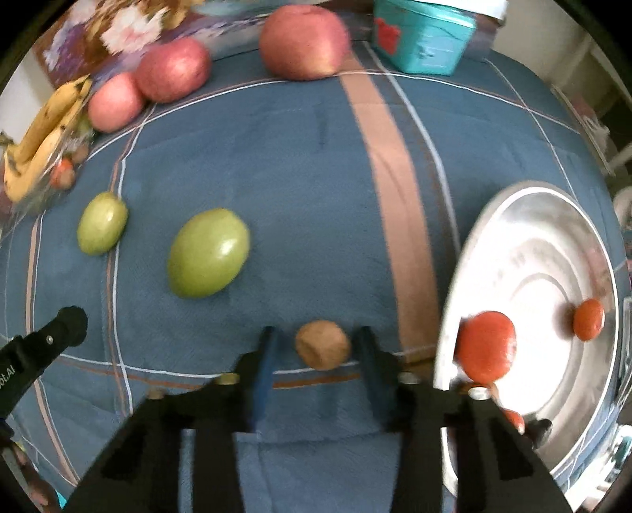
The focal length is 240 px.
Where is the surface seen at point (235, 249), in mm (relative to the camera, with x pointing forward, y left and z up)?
(112, 38, 10)

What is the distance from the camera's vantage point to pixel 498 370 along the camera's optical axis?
0.093 metres

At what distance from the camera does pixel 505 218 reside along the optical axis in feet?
0.363

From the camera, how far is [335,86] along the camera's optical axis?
155mm

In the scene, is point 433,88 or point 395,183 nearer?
point 395,183

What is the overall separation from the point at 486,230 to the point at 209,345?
16.4 centimetres

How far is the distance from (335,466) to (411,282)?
4.73 inches

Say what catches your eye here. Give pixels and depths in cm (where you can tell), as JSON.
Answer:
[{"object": "small brown fruit", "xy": [323, 344], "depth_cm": 10.8}, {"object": "steel plate", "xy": [553, 237]}]

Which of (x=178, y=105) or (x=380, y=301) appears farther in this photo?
(x=178, y=105)

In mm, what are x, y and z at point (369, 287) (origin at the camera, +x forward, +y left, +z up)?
(129, -29, -8)

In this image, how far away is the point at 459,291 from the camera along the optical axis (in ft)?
0.318

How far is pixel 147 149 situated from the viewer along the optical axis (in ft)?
0.502

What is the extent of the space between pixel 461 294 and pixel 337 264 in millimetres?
67

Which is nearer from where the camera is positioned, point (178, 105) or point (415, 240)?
point (415, 240)

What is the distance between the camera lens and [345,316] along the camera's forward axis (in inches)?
5.00

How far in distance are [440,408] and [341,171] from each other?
0.131 m

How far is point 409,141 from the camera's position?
139 millimetres

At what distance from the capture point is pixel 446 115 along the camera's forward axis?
14.7 cm
